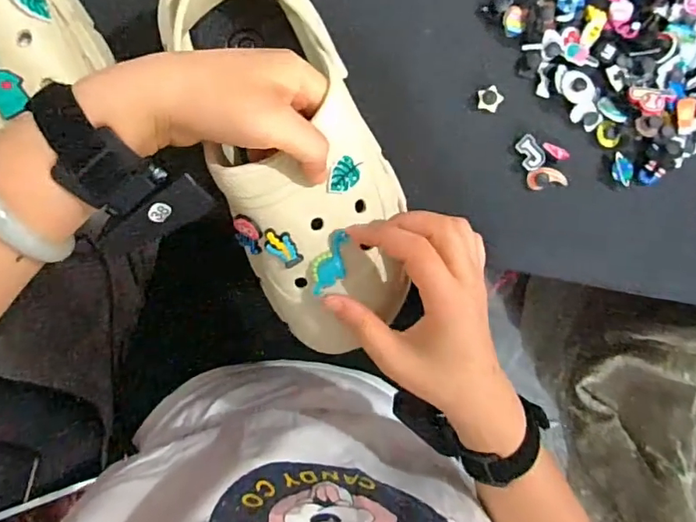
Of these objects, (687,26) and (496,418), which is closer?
(496,418)

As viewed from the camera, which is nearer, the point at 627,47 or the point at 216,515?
the point at 216,515

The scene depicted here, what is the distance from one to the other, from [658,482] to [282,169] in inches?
20.54

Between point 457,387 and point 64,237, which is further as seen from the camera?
point 457,387

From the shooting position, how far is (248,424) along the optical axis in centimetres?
42.1

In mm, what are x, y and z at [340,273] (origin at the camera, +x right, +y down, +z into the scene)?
(-5, 8, 326)

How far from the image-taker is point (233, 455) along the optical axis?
14.70 inches

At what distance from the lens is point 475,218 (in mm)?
446

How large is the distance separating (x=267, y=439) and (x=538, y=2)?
0.40 meters

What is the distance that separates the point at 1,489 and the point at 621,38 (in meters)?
0.91

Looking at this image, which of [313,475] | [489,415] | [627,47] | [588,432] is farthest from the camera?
[588,432]

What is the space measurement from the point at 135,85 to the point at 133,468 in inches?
11.00

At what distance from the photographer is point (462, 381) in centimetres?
31.6

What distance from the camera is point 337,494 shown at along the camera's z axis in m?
0.34

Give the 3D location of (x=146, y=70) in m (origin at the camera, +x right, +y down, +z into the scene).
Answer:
(-0.095, -0.090, 0.240)

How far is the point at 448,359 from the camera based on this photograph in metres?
0.31

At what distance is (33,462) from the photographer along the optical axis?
73.2 centimetres

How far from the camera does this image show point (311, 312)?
33.1cm

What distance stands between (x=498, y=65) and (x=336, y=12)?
0.14 m

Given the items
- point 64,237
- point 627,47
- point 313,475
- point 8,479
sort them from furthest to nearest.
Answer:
point 8,479, point 627,47, point 313,475, point 64,237

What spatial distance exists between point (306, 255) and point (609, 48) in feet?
1.00

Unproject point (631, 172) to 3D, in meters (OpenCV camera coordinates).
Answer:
(0.232, -0.072, 0.426)

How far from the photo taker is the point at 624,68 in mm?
415
